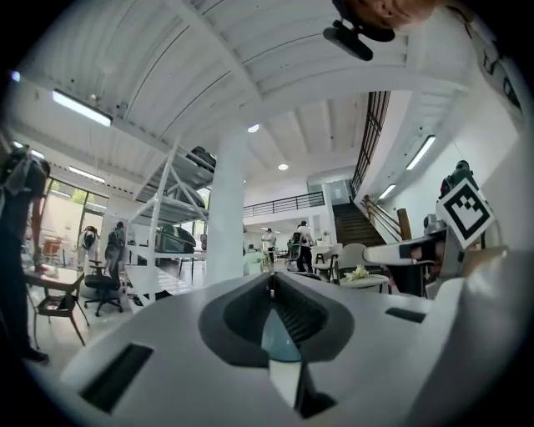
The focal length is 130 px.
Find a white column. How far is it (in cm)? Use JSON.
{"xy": [225, 221], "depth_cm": 100.3}
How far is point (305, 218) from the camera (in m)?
6.725
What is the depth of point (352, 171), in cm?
616.2
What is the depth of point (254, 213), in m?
7.988
